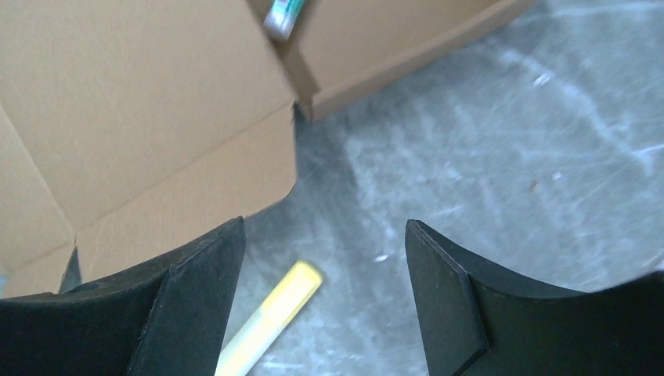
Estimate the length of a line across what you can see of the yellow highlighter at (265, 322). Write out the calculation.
Real span: about 2.3 cm
Endpoints: (254, 312), (279, 333)
Apparent span = sqrt((279 - 254)^2 + (333 - 312)^2) = 33 px
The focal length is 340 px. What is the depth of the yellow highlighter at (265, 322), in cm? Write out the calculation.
Depth = focal length * real span / apparent span = 340 * 2.3 / 33 = 23.7 cm
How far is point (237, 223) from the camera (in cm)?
14.4
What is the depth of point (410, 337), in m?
0.256
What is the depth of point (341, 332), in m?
0.253
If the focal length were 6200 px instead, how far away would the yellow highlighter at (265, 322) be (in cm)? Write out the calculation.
Depth = focal length * real span / apparent span = 6200 * 2.3 / 33 = 432.1 cm
